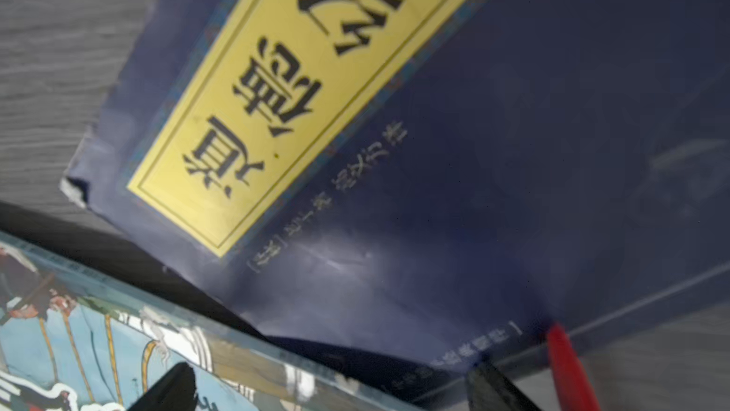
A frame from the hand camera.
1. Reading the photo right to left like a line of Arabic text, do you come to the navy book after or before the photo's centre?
Before.
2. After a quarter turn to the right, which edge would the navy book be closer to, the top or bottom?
Bottom.
